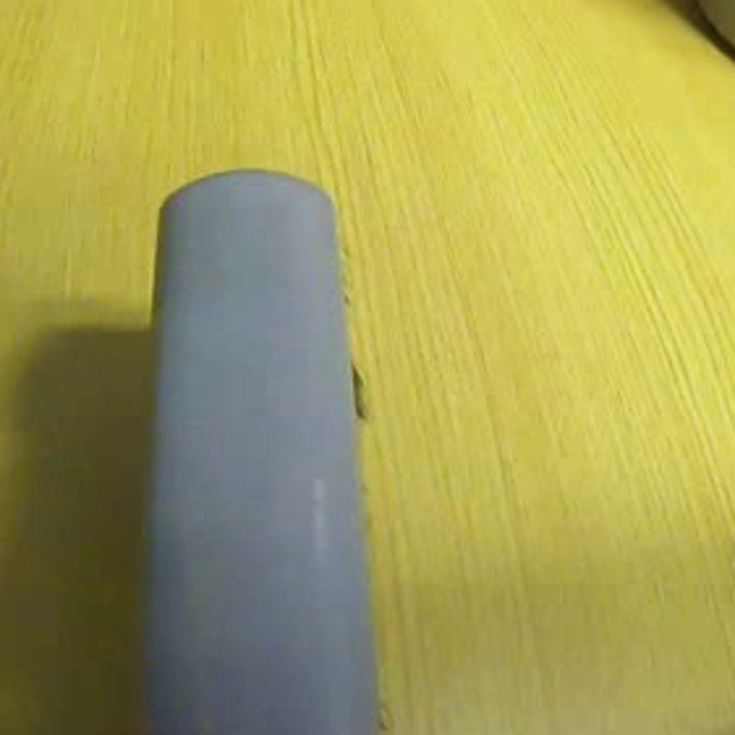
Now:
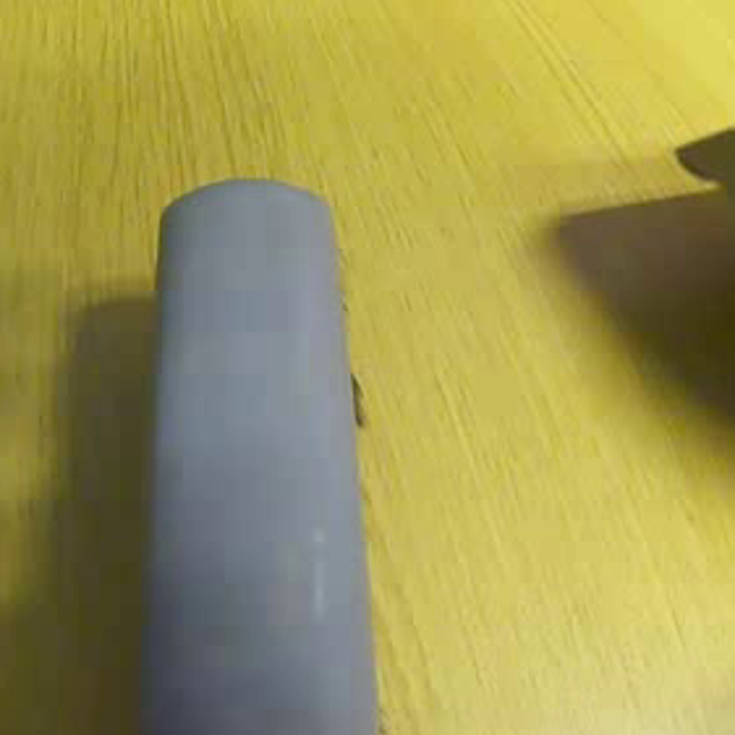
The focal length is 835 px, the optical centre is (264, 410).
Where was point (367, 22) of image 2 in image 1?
[153, 1]
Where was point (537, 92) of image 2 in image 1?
[267, 60]
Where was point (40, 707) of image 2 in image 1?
out of view
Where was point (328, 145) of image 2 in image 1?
[64, 90]
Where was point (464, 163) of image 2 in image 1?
[166, 108]
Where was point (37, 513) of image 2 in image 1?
out of view
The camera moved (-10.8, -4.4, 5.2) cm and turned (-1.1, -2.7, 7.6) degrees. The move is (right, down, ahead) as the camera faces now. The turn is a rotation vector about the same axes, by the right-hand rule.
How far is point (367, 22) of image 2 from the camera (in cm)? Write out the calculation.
Same point in image 1: (153, 1)
Lens distortion: too large to triangulate
Depth by eye ≈ 30.2 cm
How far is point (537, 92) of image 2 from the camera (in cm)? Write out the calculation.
Same point in image 1: (267, 60)
Lens distortion: too large to triangulate
Depth by eye ≈ 27.9 cm
